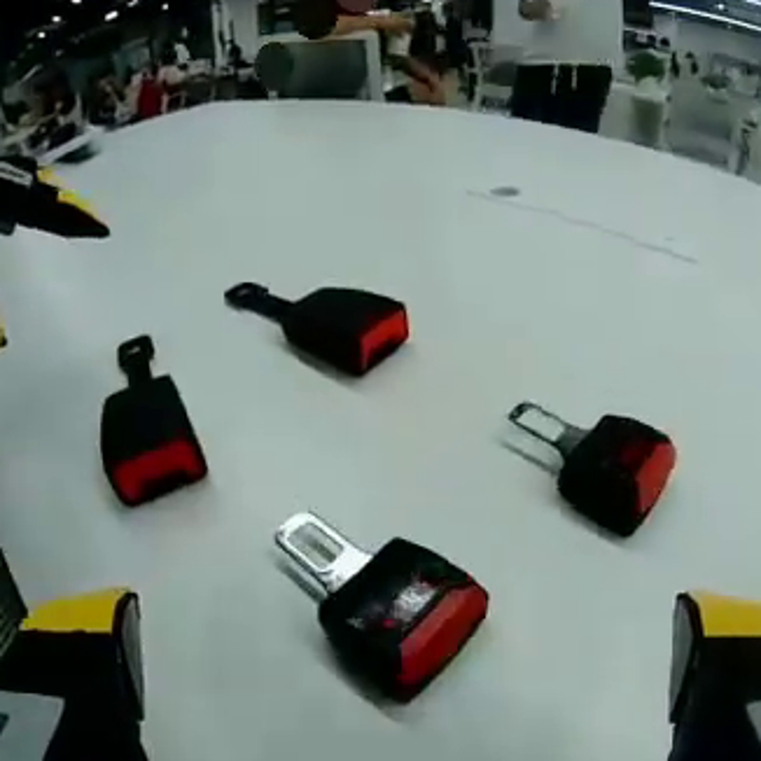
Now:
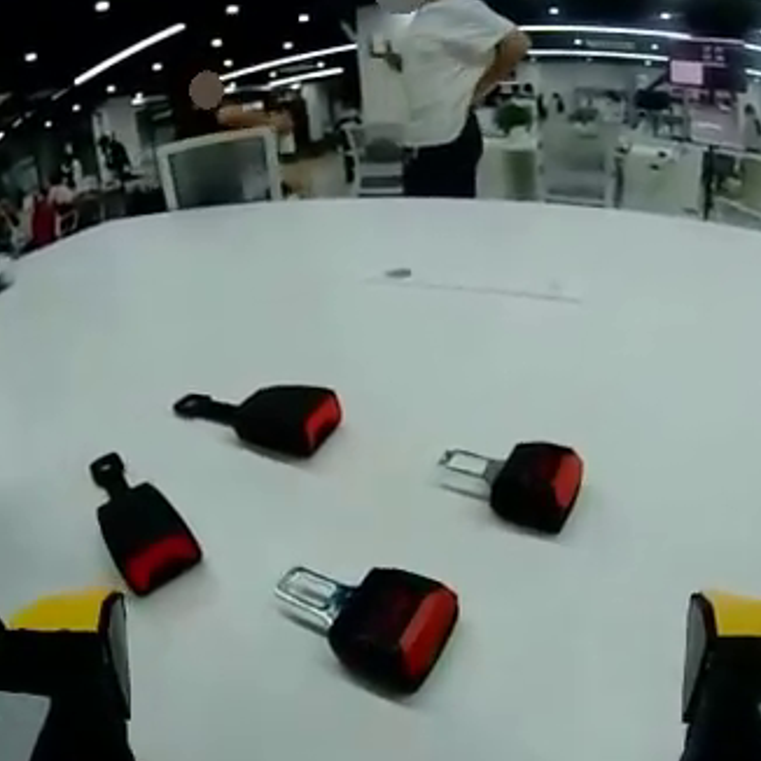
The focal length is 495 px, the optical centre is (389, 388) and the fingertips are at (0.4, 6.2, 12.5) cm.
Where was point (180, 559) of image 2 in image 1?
[182, 472]
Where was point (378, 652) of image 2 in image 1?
[373, 649]
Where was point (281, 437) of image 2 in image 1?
[333, 348]
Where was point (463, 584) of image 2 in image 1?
[498, 581]
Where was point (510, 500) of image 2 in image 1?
[580, 484]
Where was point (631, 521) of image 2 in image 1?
[712, 534]
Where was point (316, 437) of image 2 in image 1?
[372, 355]
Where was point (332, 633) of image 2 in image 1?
[326, 609]
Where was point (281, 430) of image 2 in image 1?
[334, 340]
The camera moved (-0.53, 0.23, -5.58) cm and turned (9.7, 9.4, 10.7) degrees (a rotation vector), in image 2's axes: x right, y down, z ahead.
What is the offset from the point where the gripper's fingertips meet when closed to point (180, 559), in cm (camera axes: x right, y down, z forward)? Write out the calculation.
Match in image 1: (182, 472)
Lens distortion: too large to triangulate
Depth ≈ 25.5 cm
Right of the camera ≈ -12.0 cm
Down from the camera ≈ 9.8 cm
From the fingertips = (right, down, depth) − fingertips = (-12.0, 9.8, 25.5) − (0.4, 6.2, 12.5) = (-12.4, 3.6, 13.0) cm
Between the fingers? no
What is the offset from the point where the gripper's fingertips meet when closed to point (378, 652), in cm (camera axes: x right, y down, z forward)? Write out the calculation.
Match in image 1: (373, 649)
Lens distortion: large, but it has little effect on this depth
Without the rotation = (373, 649) rotated by (-9.7, -9.4, -10.7) degrees = (348, 778)
Parallax in y = 778 − 652 = 126 px
Pixels from centre = 778 − 388 = 390 px
Depth = (focal length × move down − pixels from centre × move ahead) / parallax = (495 × 0.23 − 390 × (-5.58)) / 126 = (113.85 − (-2176.2)) / 126 = 2290.05 / 126 = 18.2 cm
Right of the camera ≈ -0.5 cm
Down from the camera ≈ 10.8 cm
From the fingertips = (right, down, depth) − fingertips = (-0.5, 10.8, 18.2) − (0.4, 6.2, 12.5) = (-0.9, 4.6, 5.7) cm
Between the fingers? no
